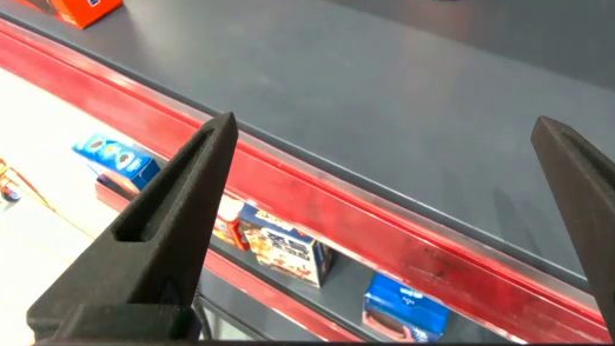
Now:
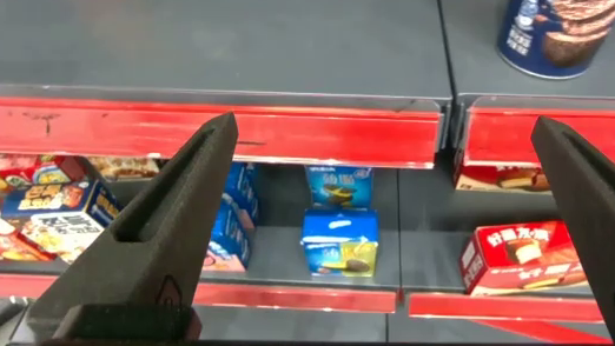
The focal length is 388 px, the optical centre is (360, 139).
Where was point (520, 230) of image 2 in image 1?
out of view
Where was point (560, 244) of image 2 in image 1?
out of view
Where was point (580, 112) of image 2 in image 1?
out of view
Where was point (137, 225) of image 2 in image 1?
on the gripper
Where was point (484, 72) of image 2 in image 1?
out of view
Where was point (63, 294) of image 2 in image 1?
on the gripper
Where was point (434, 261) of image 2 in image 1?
out of view
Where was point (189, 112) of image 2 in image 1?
out of view
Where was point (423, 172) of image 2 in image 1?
out of view
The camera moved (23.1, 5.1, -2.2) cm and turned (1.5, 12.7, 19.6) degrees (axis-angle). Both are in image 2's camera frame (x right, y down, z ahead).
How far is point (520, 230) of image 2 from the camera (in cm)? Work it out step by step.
Match in image 1: out of view, so can't triangulate
Estimated depth ~ 52.4 cm
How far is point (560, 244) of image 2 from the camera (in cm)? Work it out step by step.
Match in image 1: out of view, so can't triangulate
Estimated depth ~ 51.2 cm
